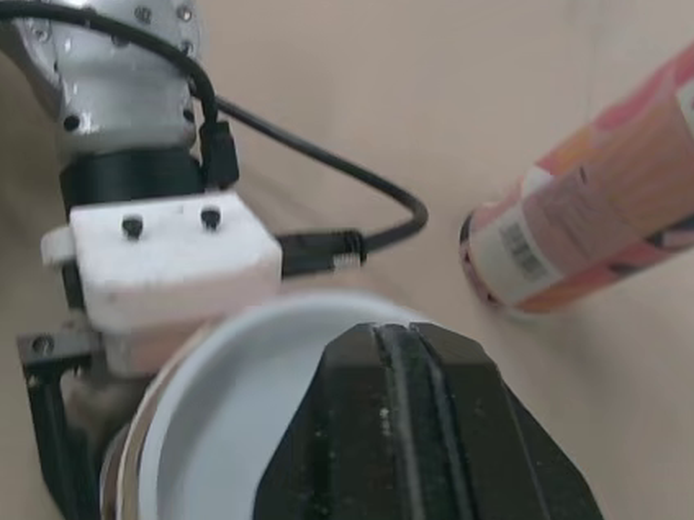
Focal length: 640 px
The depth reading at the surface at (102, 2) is 215 mm.
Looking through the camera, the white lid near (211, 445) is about 113 mm away.
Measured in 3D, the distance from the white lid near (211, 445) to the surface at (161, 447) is 11 mm.
